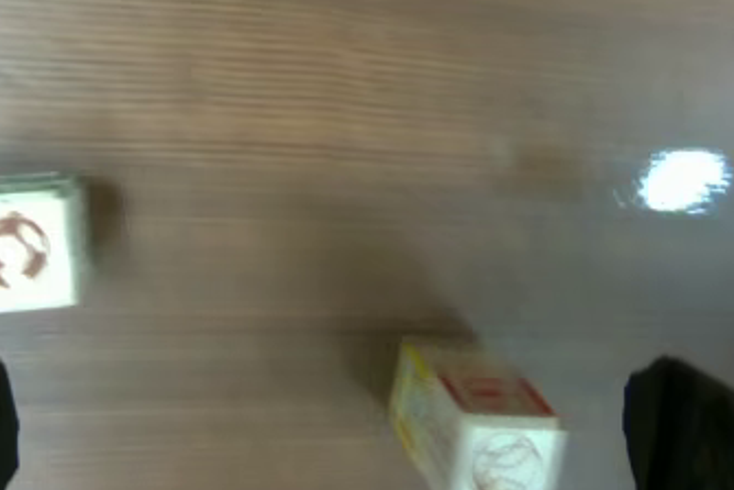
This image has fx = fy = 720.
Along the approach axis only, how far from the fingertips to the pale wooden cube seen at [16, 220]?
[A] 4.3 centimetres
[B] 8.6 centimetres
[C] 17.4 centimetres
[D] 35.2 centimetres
B
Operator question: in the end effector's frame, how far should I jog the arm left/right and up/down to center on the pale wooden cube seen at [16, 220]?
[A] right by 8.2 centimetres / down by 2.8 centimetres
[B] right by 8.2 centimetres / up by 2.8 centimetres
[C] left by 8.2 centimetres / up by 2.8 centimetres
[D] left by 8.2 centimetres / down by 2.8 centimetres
D
